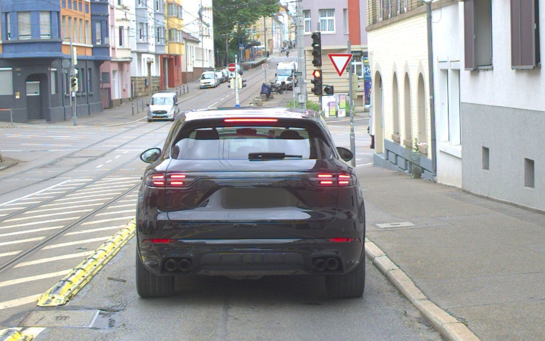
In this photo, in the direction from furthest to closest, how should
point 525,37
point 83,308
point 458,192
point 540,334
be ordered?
point 458,192, point 525,37, point 83,308, point 540,334

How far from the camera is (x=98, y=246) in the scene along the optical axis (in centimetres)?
1738

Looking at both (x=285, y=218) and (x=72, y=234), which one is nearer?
(x=285, y=218)

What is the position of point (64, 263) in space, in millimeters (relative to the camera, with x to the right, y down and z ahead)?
(-2430, 1081, 15365)

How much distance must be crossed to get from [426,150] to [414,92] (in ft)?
10.7

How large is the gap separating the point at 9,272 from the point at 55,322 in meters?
4.12

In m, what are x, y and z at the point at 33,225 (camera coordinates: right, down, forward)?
(-4.02, 0.92, 22.02)

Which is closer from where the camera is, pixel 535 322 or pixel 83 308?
pixel 535 322

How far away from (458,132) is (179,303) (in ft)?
58.3

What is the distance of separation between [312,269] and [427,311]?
1.25 m

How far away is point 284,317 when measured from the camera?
35.4 ft

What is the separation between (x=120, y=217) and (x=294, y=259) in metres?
13.2

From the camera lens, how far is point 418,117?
1354 inches

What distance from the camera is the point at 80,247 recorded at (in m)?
17.5

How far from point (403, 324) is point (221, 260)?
1.51m

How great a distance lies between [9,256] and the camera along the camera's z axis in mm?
16373

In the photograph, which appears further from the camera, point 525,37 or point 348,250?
point 525,37

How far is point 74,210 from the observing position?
1040 inches

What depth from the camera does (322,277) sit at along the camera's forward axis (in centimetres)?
1066

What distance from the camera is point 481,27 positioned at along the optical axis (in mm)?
22549

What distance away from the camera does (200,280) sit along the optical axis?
33.9 ft

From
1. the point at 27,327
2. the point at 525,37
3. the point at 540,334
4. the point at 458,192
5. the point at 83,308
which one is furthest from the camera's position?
the point at 458,192

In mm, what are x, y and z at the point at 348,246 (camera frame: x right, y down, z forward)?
(606, 605, 10514)
